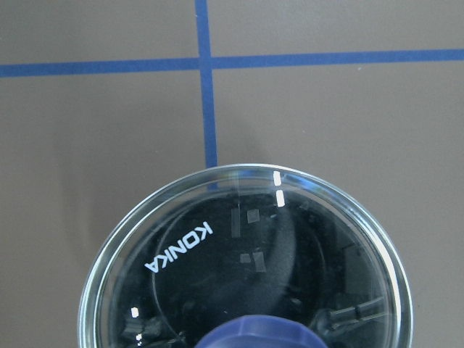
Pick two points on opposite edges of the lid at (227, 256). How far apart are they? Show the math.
True size ≈ 18.7 cm
Edge pixels: (98, 256), (396, 256)
Size in pixels = 396 - 98 = 298 px
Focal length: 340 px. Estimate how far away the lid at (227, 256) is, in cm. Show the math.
Depth = focal length * true size / size in pixels = 340 * 18.7 / 298 = 21.3 cm
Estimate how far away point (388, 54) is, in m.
0.297
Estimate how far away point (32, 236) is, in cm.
28.5
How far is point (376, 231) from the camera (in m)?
0.216
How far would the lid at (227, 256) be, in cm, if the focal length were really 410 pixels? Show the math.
Depth = focal length * true size / size in pixels = 410 * 18.7 / 298 = 25.7 cm
